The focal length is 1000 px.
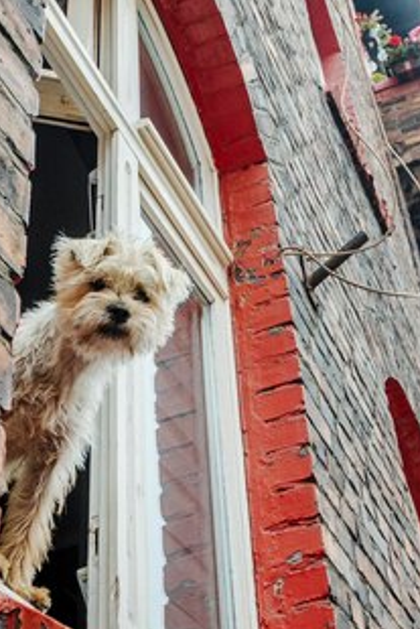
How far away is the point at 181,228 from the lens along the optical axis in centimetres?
290

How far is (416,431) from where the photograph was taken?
510 centimetres

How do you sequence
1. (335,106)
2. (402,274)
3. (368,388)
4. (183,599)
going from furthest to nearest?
(402,274), (335,106), (368,388), (183,599)

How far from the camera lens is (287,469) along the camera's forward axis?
265cm

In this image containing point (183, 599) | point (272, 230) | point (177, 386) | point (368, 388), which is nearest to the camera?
point (183, 599)

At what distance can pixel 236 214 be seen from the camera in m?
3.29

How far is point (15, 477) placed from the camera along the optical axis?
7.08 feet

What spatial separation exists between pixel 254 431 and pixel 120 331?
0.62m

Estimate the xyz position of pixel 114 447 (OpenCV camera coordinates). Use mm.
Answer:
(-202, 283, 2160)

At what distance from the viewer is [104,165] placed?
2581 millimetres

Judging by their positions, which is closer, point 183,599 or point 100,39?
point 183,599

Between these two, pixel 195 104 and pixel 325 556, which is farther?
pixel 195 104

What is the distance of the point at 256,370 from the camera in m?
2.89

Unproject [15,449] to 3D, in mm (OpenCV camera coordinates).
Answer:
(-419, 290, 2195)

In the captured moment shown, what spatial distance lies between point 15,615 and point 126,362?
1230 mm

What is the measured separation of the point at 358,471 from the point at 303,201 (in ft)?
3.50

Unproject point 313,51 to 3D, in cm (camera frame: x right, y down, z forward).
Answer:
(57, -146, 545)

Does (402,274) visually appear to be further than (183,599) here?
Yes

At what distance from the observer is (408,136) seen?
10296 mm

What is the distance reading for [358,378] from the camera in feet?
12.2

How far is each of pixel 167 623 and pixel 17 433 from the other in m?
0.52

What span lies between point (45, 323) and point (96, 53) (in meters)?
0.89

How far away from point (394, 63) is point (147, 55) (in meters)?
8.19
